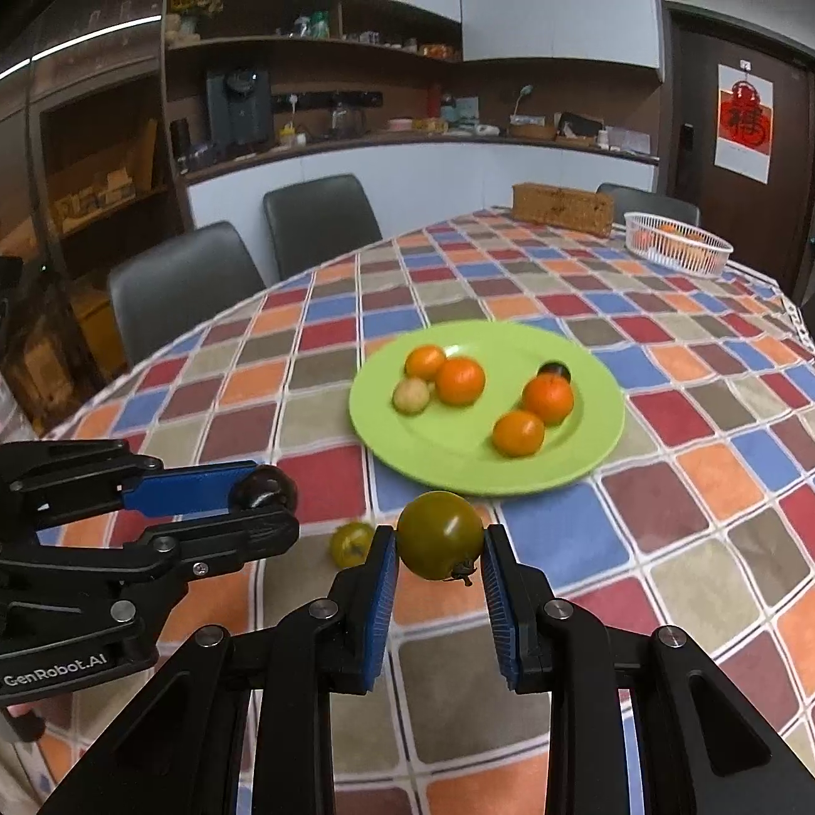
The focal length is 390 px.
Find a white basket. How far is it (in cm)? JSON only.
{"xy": [689, 250], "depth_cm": 60.2}
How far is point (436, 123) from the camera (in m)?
1.662
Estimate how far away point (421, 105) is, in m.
1.655
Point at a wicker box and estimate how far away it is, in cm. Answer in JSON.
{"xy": [582, 210], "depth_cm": 77.2}
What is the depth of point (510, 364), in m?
0.350
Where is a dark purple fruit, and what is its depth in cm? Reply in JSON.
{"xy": [268, 485], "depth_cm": 12.7}
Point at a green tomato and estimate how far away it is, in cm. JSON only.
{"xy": [439, 533], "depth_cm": 11.1}
